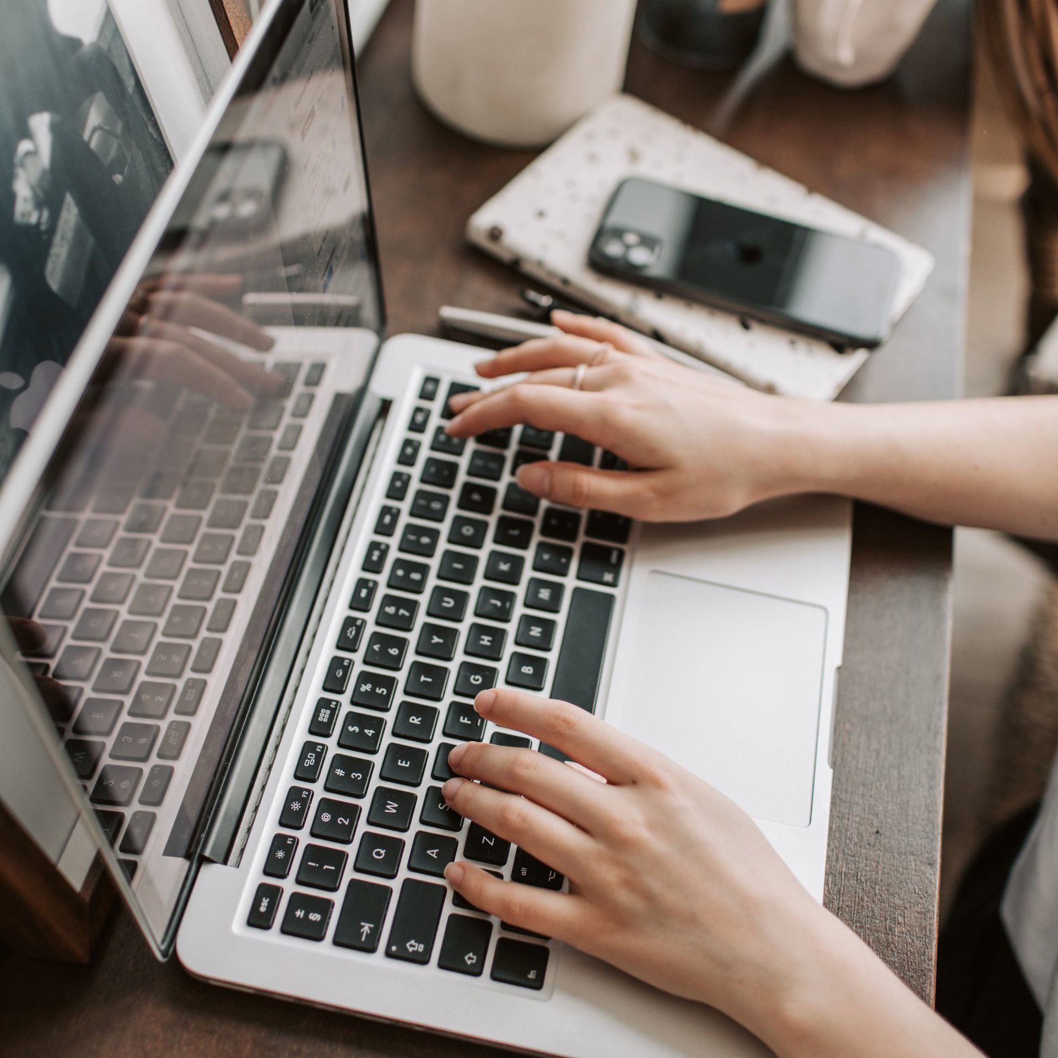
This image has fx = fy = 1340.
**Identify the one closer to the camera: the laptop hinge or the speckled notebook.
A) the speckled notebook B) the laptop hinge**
B)

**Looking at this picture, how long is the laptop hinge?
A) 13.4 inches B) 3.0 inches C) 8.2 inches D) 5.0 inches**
C)

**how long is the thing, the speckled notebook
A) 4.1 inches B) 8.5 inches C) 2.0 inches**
B)

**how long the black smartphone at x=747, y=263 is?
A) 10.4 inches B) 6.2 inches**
B)

